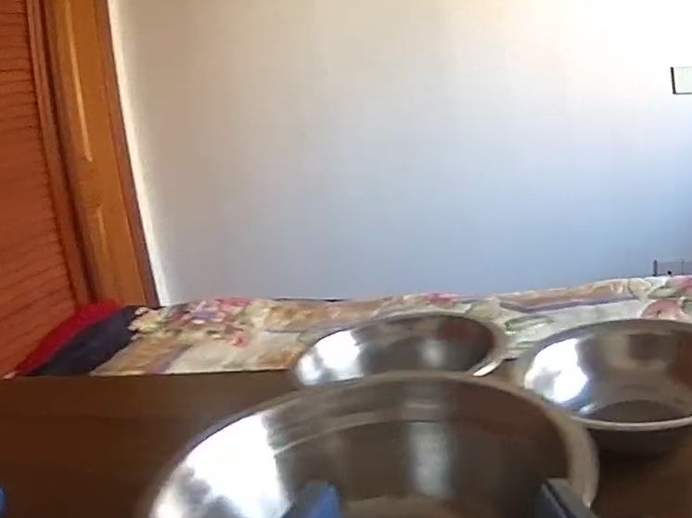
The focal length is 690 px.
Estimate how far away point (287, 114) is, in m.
2.206
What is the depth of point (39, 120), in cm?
124.4
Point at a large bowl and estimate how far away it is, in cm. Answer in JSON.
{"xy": [440, 465], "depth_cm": 31.4}
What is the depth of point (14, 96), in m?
1.167
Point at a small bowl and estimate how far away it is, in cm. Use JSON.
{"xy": [403, 340], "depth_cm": 44.8}
